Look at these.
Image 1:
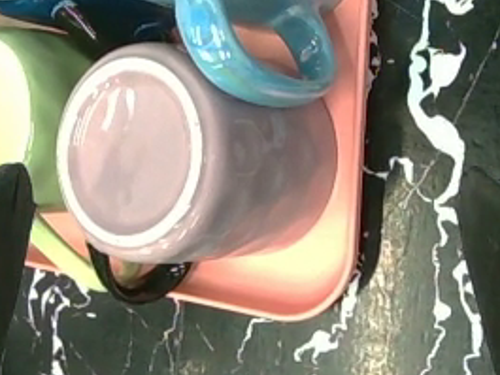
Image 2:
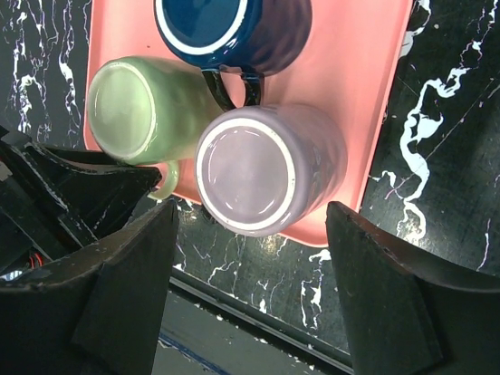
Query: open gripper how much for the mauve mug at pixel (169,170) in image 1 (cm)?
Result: About 7.0 cm
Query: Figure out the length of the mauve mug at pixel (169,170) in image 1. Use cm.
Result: About 11.5 cm
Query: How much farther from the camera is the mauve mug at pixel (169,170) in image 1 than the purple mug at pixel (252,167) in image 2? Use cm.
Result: 4.4 cm
